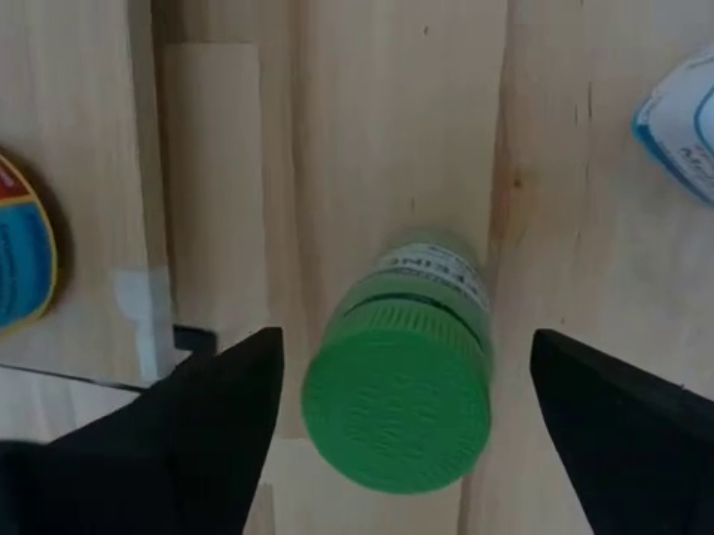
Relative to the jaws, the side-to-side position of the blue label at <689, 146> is 8 cm right.
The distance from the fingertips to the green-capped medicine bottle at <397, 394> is 1 cm.
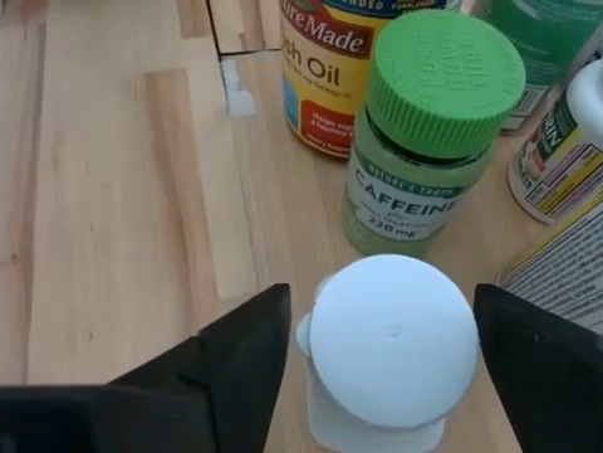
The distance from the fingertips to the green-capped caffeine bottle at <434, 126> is 5 cm.
